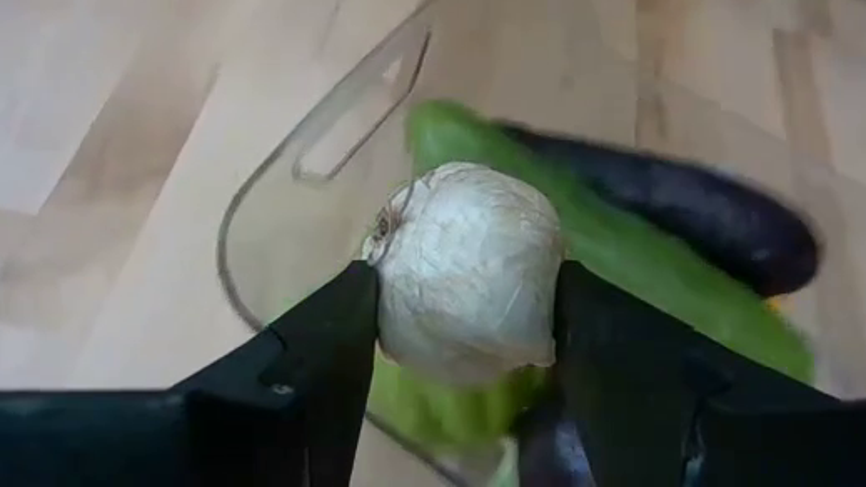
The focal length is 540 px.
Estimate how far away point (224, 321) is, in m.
0.232
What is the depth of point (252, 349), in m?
0.068
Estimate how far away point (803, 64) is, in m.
0.349
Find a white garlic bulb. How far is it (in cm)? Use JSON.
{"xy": [468, 271], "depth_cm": 9.1}
